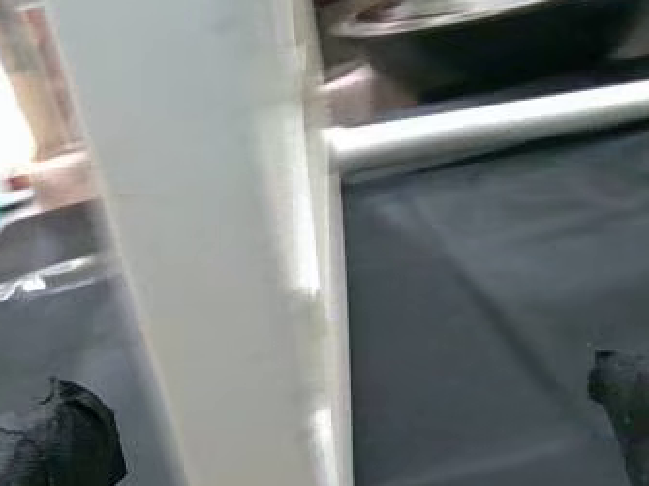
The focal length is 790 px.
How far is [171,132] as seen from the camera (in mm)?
135

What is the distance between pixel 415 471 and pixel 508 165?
389 millimetres

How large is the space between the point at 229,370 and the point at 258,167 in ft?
0.14

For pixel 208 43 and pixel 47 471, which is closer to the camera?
pixel 47 471

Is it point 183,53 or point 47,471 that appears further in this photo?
point 183,53

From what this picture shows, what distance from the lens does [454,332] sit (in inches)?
17.93

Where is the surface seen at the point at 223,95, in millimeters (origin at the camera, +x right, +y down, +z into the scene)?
(-17, -24, 134)

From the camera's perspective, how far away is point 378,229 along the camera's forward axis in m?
0.61

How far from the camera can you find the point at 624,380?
0.325 ft

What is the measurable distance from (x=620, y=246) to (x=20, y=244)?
22.05 inches

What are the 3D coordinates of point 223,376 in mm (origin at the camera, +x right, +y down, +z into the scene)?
(-20, 27, 155)

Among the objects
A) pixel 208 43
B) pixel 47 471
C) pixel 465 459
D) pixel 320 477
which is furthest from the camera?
pixel 465 459

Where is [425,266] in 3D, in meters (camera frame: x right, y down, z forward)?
(0.070, 0.017, 0.544)

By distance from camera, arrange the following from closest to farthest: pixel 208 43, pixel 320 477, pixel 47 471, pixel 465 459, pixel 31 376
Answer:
pixel 47 471, pixel 208 43, pixel 320 477, pixel 465 459, pixel 31 376

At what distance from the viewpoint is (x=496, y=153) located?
70.9 cm

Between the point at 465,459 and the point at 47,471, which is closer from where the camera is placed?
the point at 47,471

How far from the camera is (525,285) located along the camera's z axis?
19.32 inches

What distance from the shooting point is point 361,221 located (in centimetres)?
63.2

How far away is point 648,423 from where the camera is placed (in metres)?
0.09

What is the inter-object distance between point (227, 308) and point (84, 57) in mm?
51

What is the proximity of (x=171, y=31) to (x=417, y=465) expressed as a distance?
269mm

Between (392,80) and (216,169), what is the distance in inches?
32.79

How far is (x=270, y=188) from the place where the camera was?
14.1 centimetres
